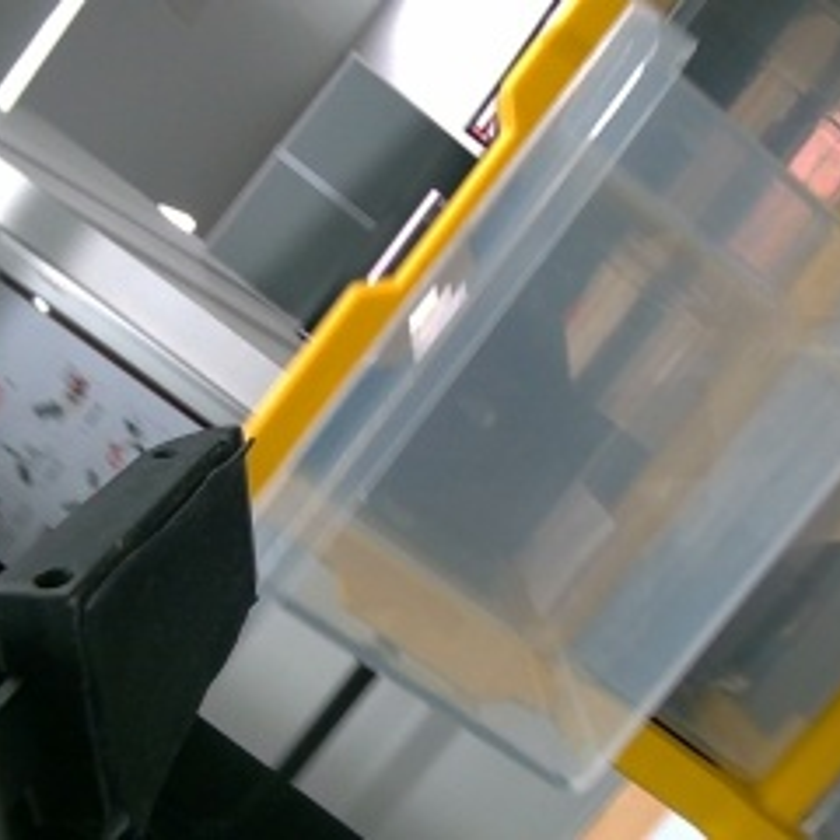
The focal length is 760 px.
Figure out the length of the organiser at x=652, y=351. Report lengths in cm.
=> 11 cm
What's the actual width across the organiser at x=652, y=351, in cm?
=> 8 cm
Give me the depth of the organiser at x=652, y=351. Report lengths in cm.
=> 14 cm
